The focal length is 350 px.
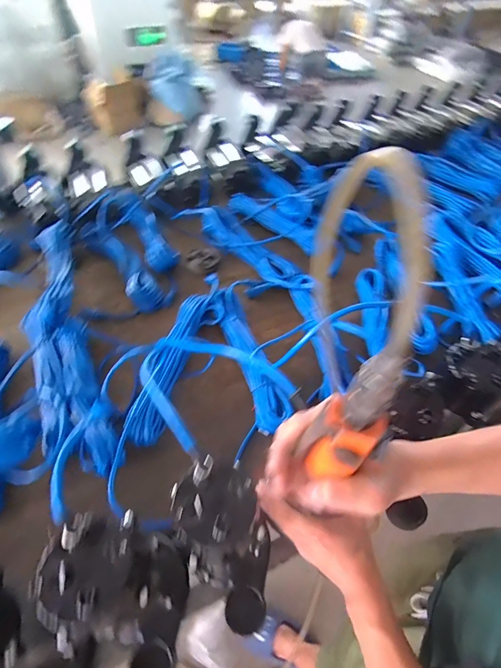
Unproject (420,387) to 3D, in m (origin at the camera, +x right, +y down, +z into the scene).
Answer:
(0.214, 0.067, 0.438)

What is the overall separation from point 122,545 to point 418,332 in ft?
2.153

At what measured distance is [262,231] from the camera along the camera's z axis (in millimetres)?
1026

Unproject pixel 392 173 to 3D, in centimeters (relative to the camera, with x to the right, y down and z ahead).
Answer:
(47.4, -53.4, 115.2)

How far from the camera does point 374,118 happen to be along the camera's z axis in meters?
1.387

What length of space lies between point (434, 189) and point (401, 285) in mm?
525

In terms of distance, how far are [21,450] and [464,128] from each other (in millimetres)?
1781

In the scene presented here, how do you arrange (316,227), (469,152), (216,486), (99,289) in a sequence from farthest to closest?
1. (469,152)
2. (316,227)
3. (99,289)
4. (216,486)

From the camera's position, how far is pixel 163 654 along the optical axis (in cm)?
42.4

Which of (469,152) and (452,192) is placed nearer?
(452,192)

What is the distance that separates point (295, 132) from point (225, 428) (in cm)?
108.9

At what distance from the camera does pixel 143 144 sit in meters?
1.100

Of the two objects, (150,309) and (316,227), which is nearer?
(150,309)

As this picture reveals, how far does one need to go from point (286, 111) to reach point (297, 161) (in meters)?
0.290

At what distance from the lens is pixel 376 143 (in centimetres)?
132.8

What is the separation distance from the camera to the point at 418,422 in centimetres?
41.0

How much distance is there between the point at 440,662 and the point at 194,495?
1.004ft

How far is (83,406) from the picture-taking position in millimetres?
603

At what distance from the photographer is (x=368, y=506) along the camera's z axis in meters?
0.247

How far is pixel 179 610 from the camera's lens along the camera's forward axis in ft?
1.487

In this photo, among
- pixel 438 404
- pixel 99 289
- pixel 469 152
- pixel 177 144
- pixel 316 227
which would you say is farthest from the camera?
pixel 469 152

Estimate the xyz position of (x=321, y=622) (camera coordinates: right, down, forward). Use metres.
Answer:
(0.215, 0.868, 1.044)

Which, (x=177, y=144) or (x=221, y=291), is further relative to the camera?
(x=177, y=144)
